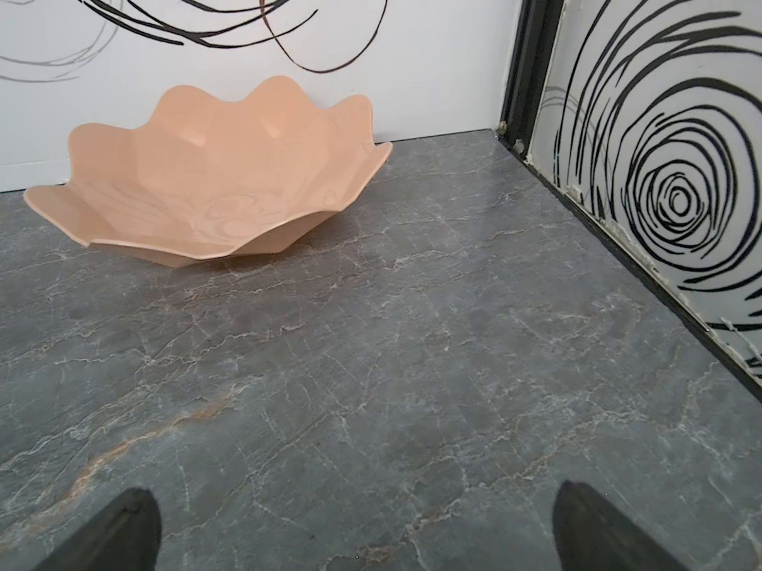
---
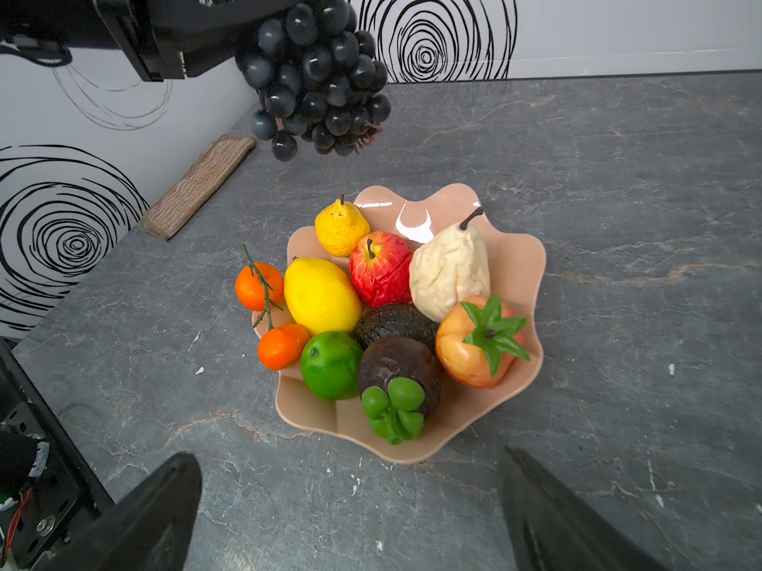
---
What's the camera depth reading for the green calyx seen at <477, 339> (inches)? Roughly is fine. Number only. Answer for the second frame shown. 8
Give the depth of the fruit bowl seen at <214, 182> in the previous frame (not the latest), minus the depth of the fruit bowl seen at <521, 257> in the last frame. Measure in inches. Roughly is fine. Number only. 5
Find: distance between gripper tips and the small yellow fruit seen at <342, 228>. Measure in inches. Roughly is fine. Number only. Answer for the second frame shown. 10
